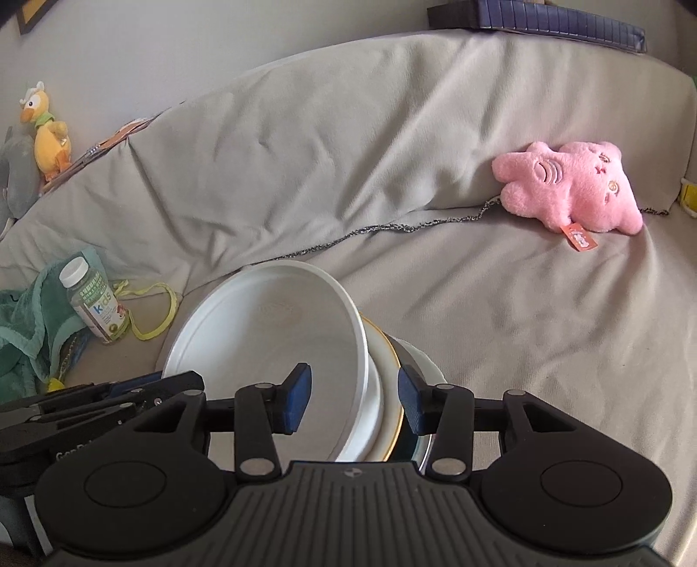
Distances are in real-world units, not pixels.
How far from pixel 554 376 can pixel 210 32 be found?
31.86 inches

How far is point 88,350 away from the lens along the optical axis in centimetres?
47.2

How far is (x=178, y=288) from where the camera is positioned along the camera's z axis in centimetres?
55.9

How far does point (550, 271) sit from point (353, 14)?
582 mm

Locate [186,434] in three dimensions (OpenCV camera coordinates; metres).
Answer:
(-0.039, 0.033, 0.065)

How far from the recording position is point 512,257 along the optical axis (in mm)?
378

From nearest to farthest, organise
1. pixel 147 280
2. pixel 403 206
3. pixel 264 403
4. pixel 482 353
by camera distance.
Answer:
pixel 264 403
pixel 482 353
pixel 403 206
pixel 147 280

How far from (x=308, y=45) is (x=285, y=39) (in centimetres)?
4.8

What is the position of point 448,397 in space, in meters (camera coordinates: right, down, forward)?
(0.028, 0.031, 0.091)

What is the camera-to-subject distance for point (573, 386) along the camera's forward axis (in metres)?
0.249

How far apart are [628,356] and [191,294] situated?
0.640 metres

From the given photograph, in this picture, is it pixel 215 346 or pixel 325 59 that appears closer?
pixel 215 346

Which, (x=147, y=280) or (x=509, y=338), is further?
(x=147, y=280)

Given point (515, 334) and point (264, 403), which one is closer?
point (264, 403)

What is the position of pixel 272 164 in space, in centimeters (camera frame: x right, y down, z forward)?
(-11.9, -18.9, 44.4)

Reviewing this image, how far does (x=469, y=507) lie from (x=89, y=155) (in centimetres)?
73.9

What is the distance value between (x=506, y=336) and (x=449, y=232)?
0.608ft

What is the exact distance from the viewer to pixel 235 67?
52.8 centimetres

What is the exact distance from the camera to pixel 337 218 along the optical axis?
49.2 centimetres

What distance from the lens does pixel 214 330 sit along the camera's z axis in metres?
0.181

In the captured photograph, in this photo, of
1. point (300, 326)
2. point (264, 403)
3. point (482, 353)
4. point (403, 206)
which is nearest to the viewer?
point (264, 403)

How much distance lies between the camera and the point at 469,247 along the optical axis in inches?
16.07

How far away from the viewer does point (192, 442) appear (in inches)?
2.49
